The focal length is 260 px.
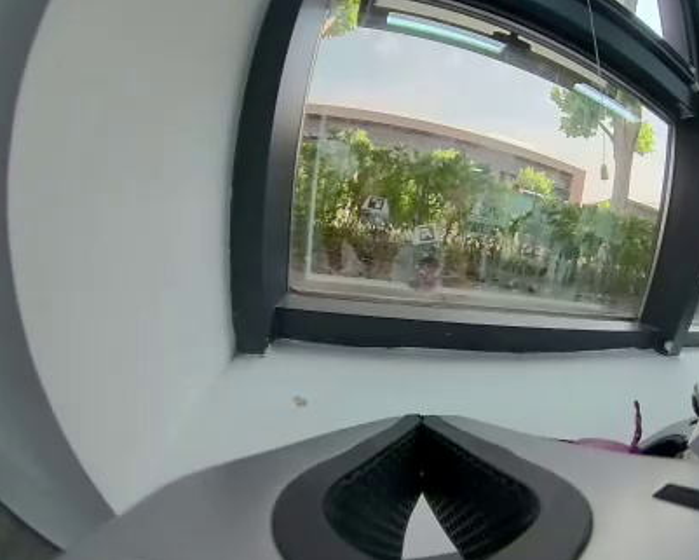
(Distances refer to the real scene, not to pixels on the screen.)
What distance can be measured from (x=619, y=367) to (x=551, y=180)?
15.78 inches

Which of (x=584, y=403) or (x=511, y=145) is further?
(x=511, y=145)

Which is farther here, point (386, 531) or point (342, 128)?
point (342, 128)

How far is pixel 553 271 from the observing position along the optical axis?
445mm

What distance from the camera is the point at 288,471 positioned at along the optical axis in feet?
0.218

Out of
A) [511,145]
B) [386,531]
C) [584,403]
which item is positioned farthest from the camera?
[511,145]

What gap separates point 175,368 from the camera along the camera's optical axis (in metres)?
0.231

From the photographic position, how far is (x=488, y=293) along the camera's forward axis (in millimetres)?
467

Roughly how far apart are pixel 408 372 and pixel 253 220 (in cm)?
27.9

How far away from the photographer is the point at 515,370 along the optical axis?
13.45 inches

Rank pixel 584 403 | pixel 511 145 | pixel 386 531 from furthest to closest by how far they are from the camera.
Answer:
pixel 511 145 > pixel 584 403 > pixel 386 531

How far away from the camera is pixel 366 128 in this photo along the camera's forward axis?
415 mm

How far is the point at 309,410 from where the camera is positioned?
26.9 cm

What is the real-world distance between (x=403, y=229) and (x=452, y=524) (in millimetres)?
427

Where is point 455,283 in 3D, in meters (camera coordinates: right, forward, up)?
(0.199, 0.468, -0.006)

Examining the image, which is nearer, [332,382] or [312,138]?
[332,382]

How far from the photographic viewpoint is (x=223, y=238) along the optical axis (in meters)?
0.313

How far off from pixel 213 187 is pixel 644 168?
85.6cm

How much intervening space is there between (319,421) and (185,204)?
24.4 cm

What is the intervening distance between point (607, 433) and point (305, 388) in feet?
1.245

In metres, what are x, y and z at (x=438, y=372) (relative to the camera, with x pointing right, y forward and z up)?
(0.121, 0.344, -0.132)

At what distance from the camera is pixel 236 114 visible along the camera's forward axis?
11.02 inches

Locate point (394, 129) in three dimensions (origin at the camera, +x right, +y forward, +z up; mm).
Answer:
(67, 411, 256)
